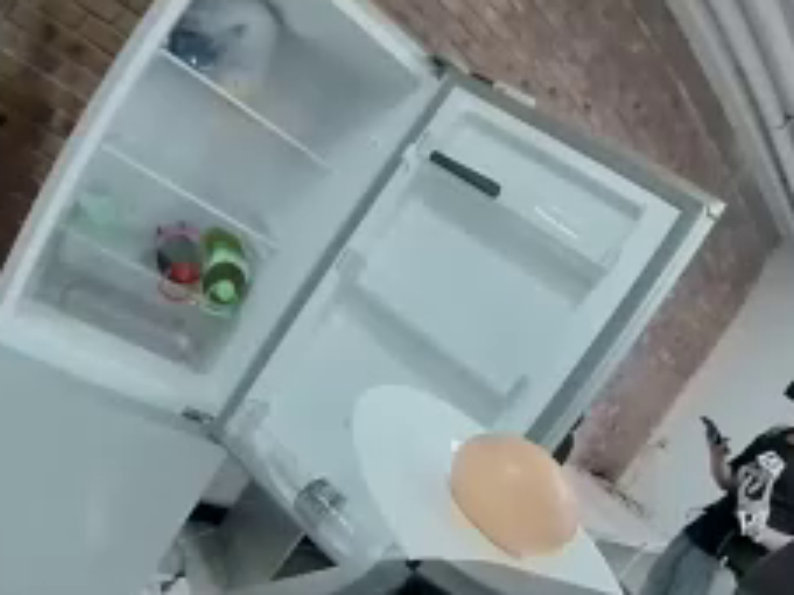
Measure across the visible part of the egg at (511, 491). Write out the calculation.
Actual size ~ 5.8 cm
Opposite edges: (463, 442), (564, 544)
Size in the image = sqrt((564 - 463)**2 + (544 - 442)**2) = 144 px
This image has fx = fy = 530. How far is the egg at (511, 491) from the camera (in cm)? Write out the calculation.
Depth = focal length * actual size / size in the image = 530 * 5.8 / 144 = 21.3 cm
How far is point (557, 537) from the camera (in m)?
0.198
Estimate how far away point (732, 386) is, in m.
2.622
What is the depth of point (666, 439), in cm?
271.7
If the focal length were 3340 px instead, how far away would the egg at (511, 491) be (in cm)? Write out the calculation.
Depth = focal length * actual size / size in the image = 3340 * 5.8 / 144 = 134.5 cm
